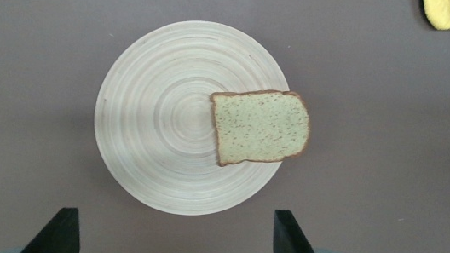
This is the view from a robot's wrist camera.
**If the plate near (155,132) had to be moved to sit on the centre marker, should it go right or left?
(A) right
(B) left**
(A)

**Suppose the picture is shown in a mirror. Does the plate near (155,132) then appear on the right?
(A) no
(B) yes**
(B)

